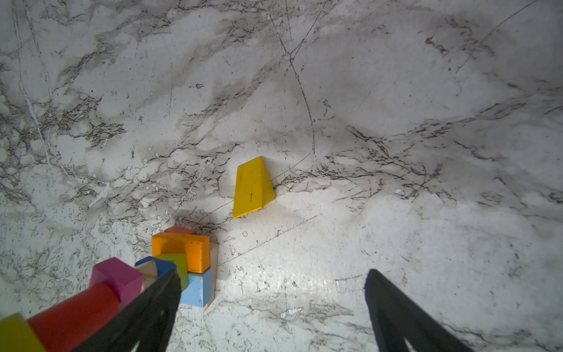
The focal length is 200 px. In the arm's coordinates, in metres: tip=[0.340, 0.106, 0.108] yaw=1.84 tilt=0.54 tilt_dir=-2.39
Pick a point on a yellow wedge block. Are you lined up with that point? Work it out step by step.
Yellow wedge block: at (255, 193)
Spot straight below the gripper: (298, 227)
Error right in the image ≈ -0.032 m
Error up in the image ≈ 0.032 m
Image right, in the arm's axes = (cos(yaw), sin(yaw)) = (cos(1.84), sin(1.84)) = (-0.266, 0.964)
Image up, in the arm's axes = (-sin(yaw), cos(yaw)) = (-0.964, -0.266)
Move = error right × image right + error up × image up = -0.032 × (-0.266, 0.964) + 0.032 × (-0.964, -0.266) = (-0.022, -0.039) m
New position = tip + move = (0.340, 0.106) + (-0.022, -0.039) = (0.318, 0.067) m
Length of the move = √((-0.022)² + (-0.039)²) = 0.045 m
Lined up (within 0.02 m)? 0.045 ≥ 0.02, so no
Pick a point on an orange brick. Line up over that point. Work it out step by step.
Orange brick: at (169, 242)
Spot straight below the gripper: (298, 227)
Error right in the image ≈ -0.122 m
Error up in the image ≈ -0.015 m
Image right, in the arm's axes = (cos(yaw), sin(yaw)) = (cos(1.84), sin(1.84)) = (-0.266, 0.964)
Image up, in the arm's axes = (-sin(yaw), cos(yaw)) = (-0.964, -0.266)
Move = error right × image right + error up × image up = -0.122 × (-0.266, 0.964) + (-0.015) × (-0.964, -0.266) = (0.047, -0.114) m
New position = tip + move = (0.340, 0.106) + (0.047, -0.114) = (0.387, -0.008) m
Length of the move = √(0.047² + (-0.114)²) = 0.123 m
Lined up before the move (within 0.02 m)? 0.123 ≥ 0.02, so no
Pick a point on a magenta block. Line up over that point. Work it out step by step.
Magenta block: at (112, 273)
Spot straight below the gripper: (298, 227)
Error right in the image ≈ -0.117 m
Error up in the image ≈ -0.017 m
Image right, in the arm's axes = (cos(yaw), sin(yaw)) = (cos(1.84), sin(1.84)) = (-0.266, 0.964)
Image up, in the arm's axes = (-sin(yaw), cos(yaw)) = (-0.964, -0.266)
Move = error right × image right + error up × image up = -0.117 × (-0.266, 0.964) + (-0.017) × (-0.964, -0.266) = (0.048, -0.108) m
New position = tip + move = (0.340, 0.106) + (0.048, -0.108) = (0.388, -0.002) m
Length of the move = √(0.048² + (-0.108)²) = 0.118 m
Lined up before the move (within 0.02 m)? 0.118 ≥ 0.02, so no
